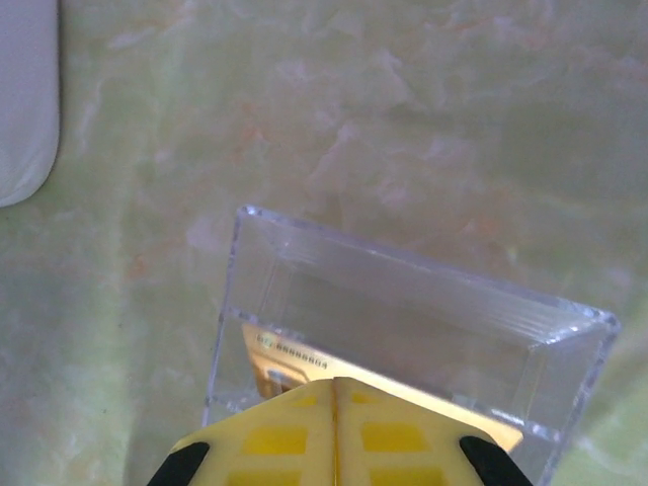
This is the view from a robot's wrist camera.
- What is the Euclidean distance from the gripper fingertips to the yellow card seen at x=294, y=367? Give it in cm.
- about 3.8cm
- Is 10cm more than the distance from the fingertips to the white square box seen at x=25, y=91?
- no
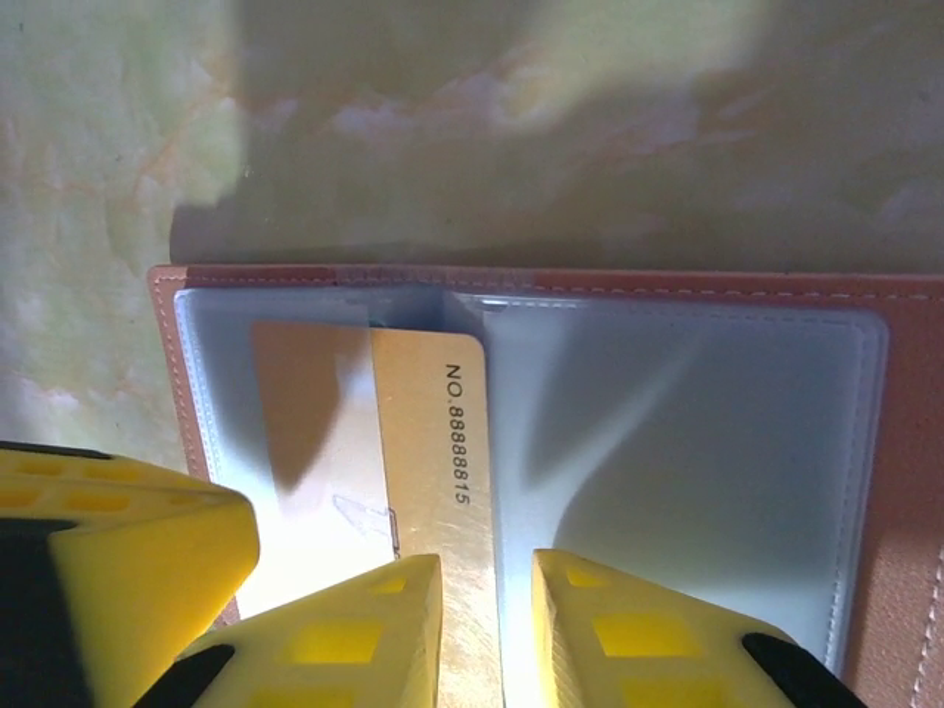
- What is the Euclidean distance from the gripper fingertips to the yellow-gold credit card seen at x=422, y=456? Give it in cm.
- about 2.5cm
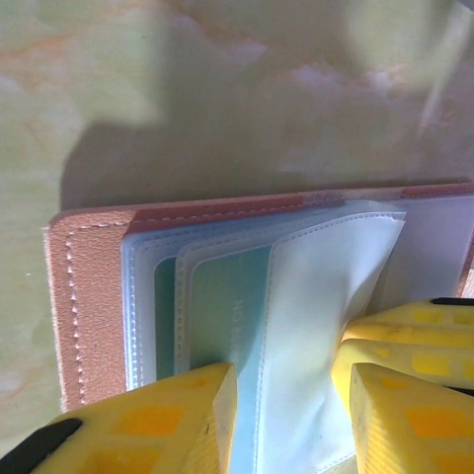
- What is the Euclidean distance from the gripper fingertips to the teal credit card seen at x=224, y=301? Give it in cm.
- about 2.2cm
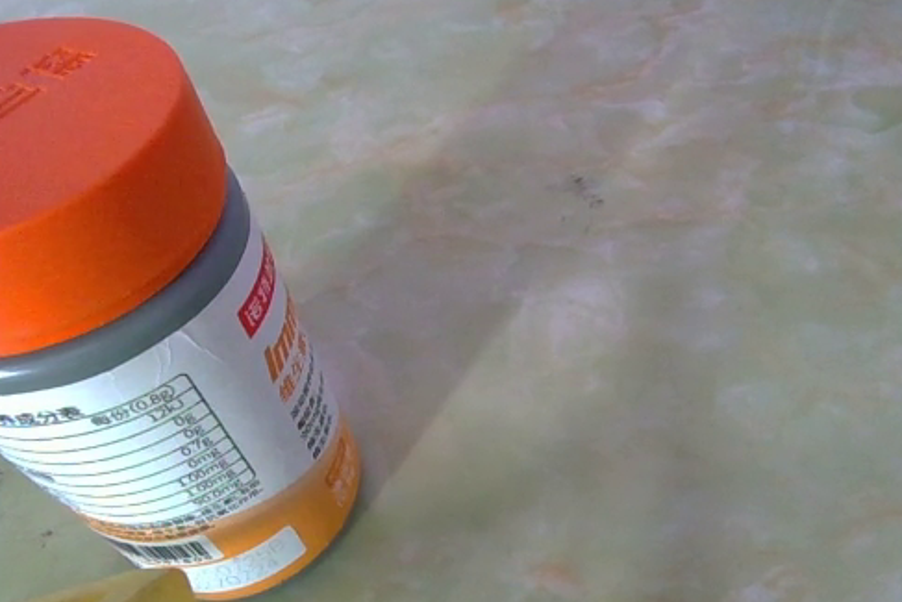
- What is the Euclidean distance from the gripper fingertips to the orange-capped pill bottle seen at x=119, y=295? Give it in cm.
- about 6.8cm
